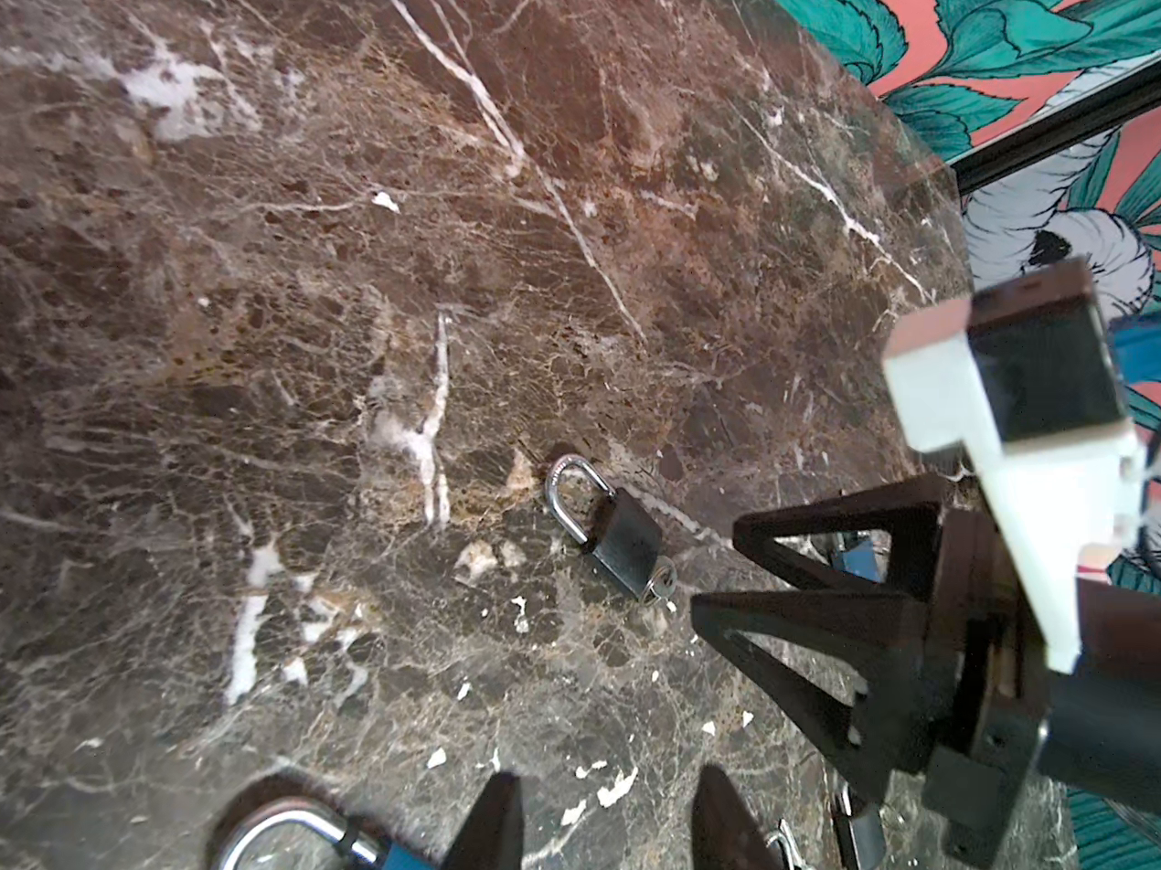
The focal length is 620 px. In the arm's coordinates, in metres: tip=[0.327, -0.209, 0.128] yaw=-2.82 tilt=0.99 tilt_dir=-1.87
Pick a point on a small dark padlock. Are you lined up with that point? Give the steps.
Small dark padlock: pixel (620, 542)
Going straight down, the gripper lands at: (326, 730)
Error right in the picture ≈ 0.101 m
Error up in the picture ≈ 0.058 m
Picture right, in the arm's axes = (cos(yaw), sin(yaw)) = (cos(-2.82), sin(-2.82)) = (-0.949, -0.316)
Picture up, in the arm's axes = (-sin(yaw), cos(yaw)) = (0.316, -0.949)
Move = error right × picture right + error up × picture up = 0.101 × (-0.949, -0.316) + 0.058 × (0.316, -0.949) = (-0.078, -0.087) m
Goal = tip + move = (0.327, -0.209) + (-0.078, -0.087) = (0.249, -0.296) m
Distance to move = √((-0.078)² + (-0.087)²) = 0.117 m
Lined up (within 0.02 m)? 0.117 ≥ 0.02, so no
